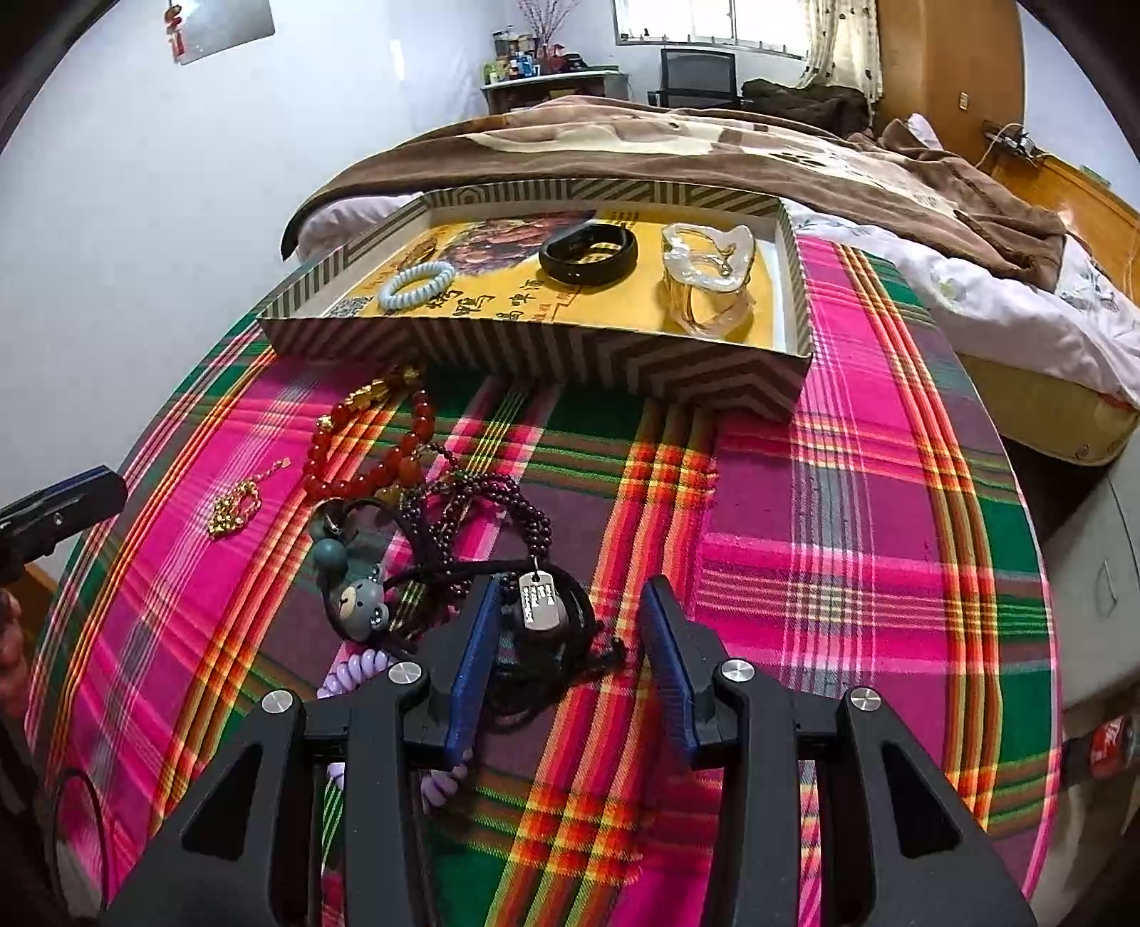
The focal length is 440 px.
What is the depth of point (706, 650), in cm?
8.5
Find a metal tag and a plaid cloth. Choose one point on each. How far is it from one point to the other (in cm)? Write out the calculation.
Metal tag: pixel (543, 612), depth ≈ 11.3 cm
Plaid cloth: pixel (853, 542), depth ≈ 12.9 cm
Offset across the image ≈ 10.7 cm
Depth offset = 12.9 − 11.3 = 1.6 cm
Total distance = √(offset across the image² + depth offset²) = √(10.7² + 1.6²) = 10.8 cm
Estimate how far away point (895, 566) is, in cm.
12.0
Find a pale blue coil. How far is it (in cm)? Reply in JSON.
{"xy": [393, 297], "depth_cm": 25.0}
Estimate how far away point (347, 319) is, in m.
0.197
